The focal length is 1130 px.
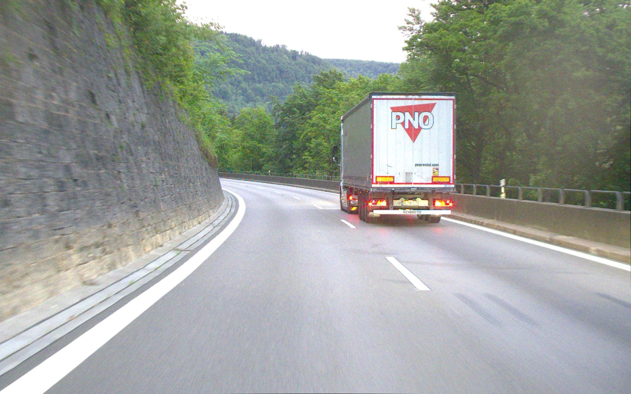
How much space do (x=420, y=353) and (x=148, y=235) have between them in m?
11.7

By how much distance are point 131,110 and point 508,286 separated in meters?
9.69

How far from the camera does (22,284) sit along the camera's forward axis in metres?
11.7

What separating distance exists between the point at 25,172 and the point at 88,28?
7315 mm

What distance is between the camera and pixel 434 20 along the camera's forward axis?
6981cm

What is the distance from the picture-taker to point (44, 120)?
14476 mm

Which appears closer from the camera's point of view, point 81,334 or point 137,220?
point 81,334

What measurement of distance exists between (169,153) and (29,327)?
55.6 ft

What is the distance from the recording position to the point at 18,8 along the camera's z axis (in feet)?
46.2

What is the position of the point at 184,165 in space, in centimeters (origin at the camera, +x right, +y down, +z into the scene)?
(-352, -74, 3081)

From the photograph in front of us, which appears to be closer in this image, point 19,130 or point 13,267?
point 13,267

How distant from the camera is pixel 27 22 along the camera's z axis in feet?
48.9

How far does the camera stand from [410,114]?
107ft

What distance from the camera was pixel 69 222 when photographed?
47.4 feet

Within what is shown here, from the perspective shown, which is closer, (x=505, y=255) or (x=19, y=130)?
(x=19, y=130)

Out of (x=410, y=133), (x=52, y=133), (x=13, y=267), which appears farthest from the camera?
(x=410, y=133)

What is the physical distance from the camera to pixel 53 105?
1523 centimetres

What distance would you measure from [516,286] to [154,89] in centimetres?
1420

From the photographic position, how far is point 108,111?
776 inches

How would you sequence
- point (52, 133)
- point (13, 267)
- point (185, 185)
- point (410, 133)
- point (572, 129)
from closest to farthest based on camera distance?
point (13, 267) < point (52, 133) < point (185, 185) < point (410, 133) < point (572, 129)

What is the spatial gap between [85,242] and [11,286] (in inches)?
150

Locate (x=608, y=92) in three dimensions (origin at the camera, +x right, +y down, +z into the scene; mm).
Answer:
(12523, -4262, 47812)

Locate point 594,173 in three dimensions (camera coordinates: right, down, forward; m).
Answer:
(11.98, -0.84, 47.99)
